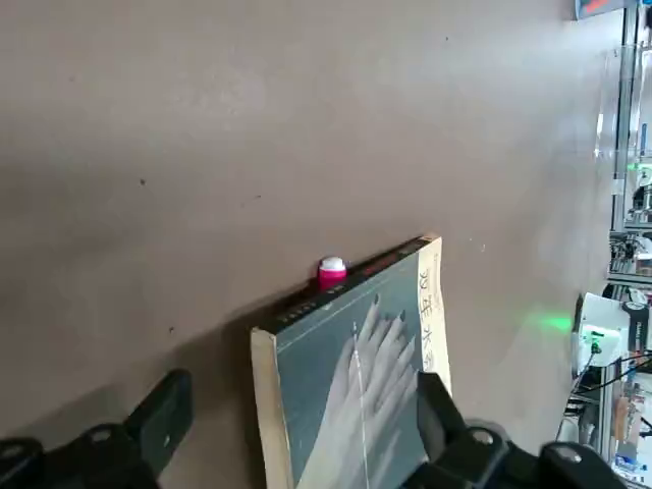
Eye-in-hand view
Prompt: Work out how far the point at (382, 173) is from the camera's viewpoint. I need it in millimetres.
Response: 277 mm

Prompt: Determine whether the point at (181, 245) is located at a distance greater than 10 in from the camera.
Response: nope

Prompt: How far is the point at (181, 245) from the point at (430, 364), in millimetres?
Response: 228 mm

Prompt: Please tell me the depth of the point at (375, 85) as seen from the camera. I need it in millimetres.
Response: 263 mm

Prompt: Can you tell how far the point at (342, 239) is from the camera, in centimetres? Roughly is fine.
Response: 25 cm

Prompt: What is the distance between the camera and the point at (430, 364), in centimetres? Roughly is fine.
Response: 32 cm

